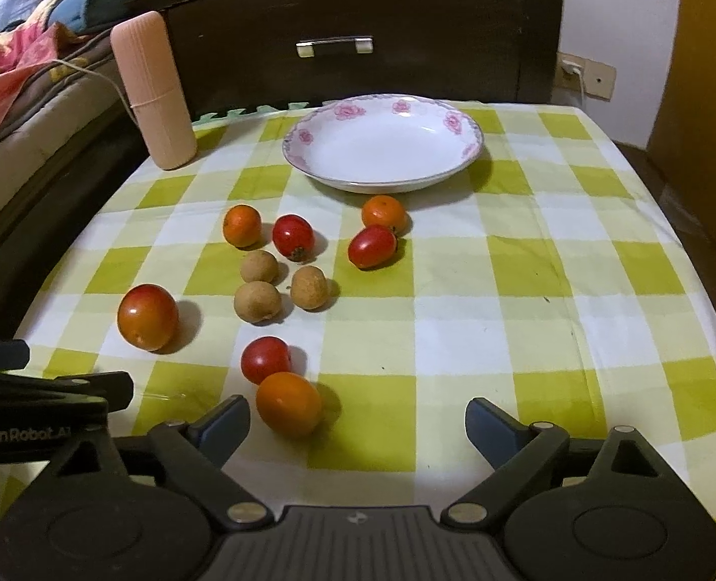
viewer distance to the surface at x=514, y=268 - 25.2 cm
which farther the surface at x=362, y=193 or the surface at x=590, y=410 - the surface at x=362, y=193
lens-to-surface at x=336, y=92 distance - 44.9 cm
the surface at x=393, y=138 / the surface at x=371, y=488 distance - 32.5 cm
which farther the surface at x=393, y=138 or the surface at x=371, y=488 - the surface at x=393, y=138
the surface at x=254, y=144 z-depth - 40.3 cm
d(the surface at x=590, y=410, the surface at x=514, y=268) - 11.4 cm
